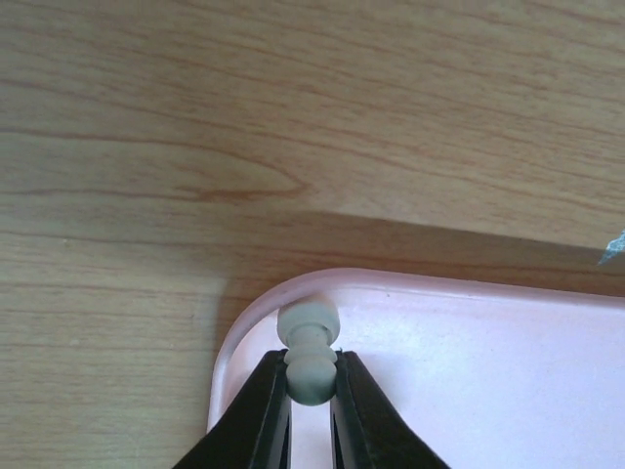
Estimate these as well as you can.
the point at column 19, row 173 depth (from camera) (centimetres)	8.8
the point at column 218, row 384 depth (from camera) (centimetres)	10.6
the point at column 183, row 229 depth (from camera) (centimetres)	9.8
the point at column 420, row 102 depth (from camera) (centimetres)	9.2
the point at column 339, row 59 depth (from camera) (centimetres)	8.7
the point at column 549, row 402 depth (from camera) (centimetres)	13.7
